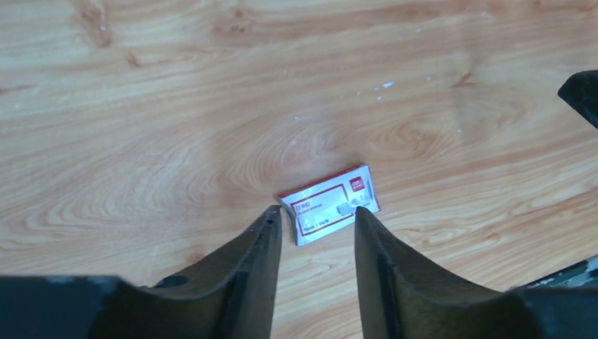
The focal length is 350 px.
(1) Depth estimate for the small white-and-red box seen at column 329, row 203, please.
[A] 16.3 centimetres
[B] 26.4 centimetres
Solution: B
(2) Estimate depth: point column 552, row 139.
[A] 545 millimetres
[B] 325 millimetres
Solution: B
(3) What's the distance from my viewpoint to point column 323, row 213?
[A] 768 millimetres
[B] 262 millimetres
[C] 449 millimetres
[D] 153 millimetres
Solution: B
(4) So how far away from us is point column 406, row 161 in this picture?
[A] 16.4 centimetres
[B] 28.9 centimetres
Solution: B
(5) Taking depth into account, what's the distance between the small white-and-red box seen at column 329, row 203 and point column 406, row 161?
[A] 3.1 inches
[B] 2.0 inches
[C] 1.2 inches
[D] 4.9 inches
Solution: A
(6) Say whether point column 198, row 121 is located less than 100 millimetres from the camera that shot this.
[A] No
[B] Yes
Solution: A
